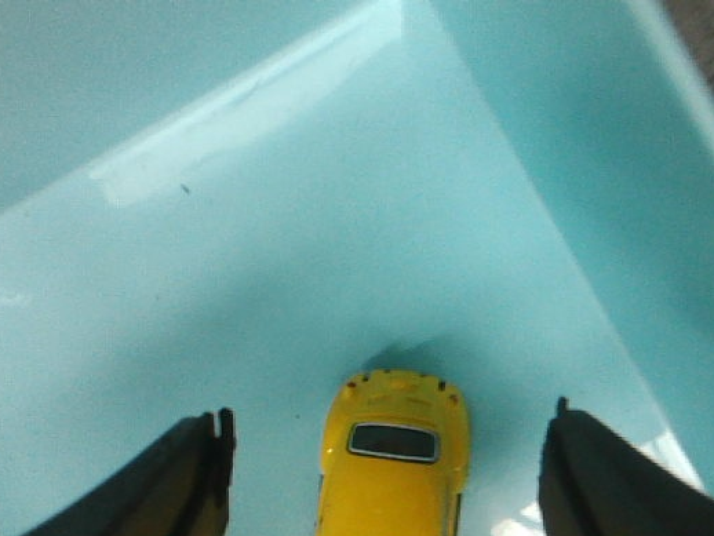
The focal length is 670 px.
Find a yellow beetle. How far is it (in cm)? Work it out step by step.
Position in the image: (386, 524)
Opposite edges: (318, 511), (456, 528)
Size in pixels = sqrt((456 - 318)**2 + (528 - 511)**2) = 139 px
Real size ~ 4.0 cm
Depth = focal length * real size / size in pixels = 670 * 4.0 / 139 = 19.3 cm
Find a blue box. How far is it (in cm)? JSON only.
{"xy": [353, 207], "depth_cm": 23.7}
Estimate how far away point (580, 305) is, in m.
0.23
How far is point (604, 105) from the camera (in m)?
0.16
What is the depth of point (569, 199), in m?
0.21
